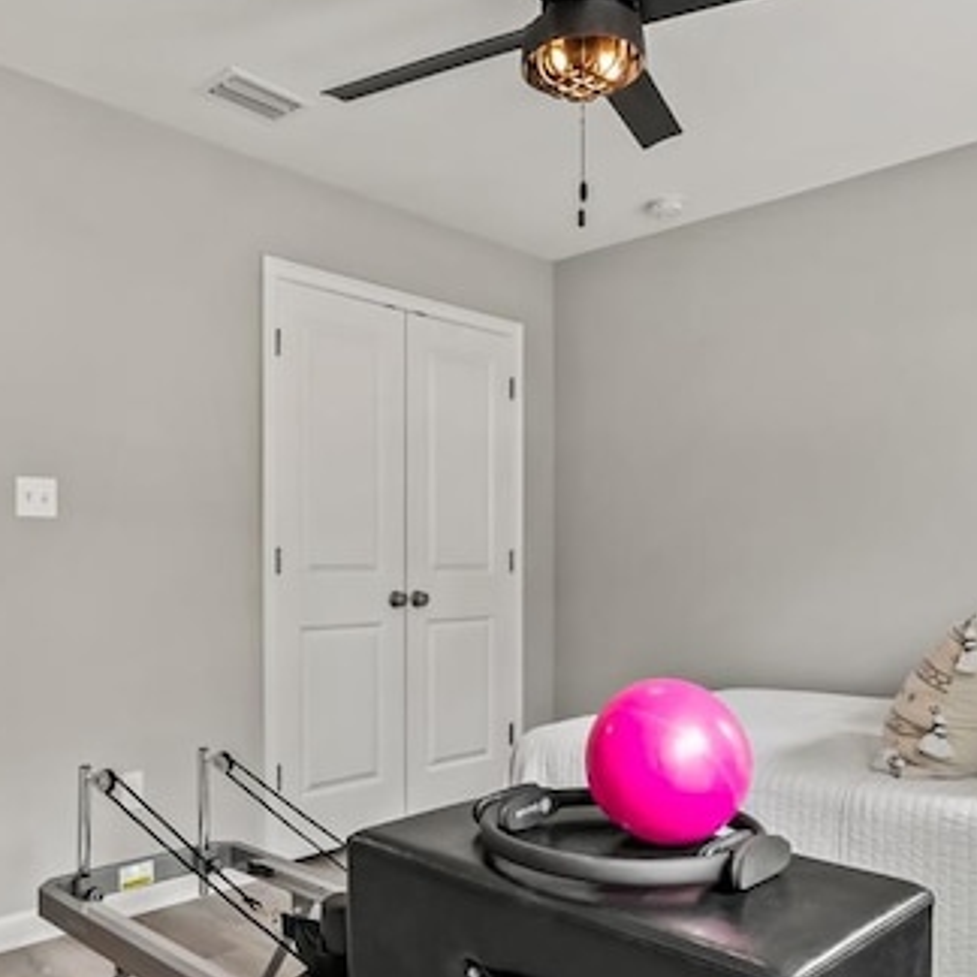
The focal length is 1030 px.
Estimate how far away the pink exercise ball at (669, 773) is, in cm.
102.5
